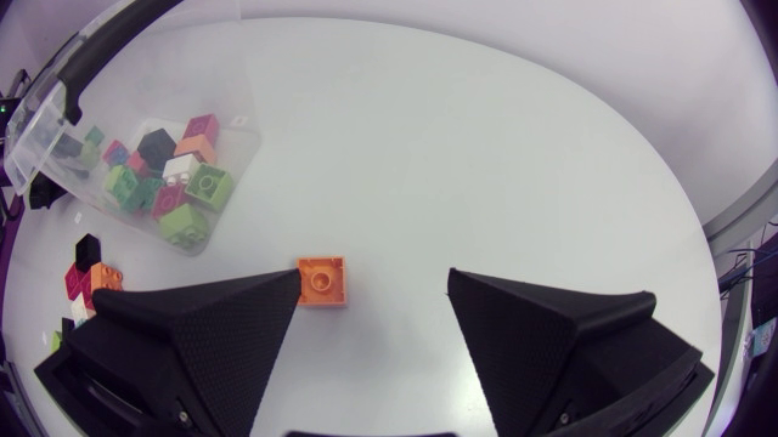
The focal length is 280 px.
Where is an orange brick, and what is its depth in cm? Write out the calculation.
Pixel: (322, 271)
Opposite edges: (321, 257), (321, 305)
Size in the image = 305 - 257 = 48 px
Actual size ≈ 3.2 cm
Distance = focal length * actual size / size in the image = 280 * 3.2 / 48 = 18.7 cm
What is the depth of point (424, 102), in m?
0.281
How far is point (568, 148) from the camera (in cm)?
26.2
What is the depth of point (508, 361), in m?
0.063
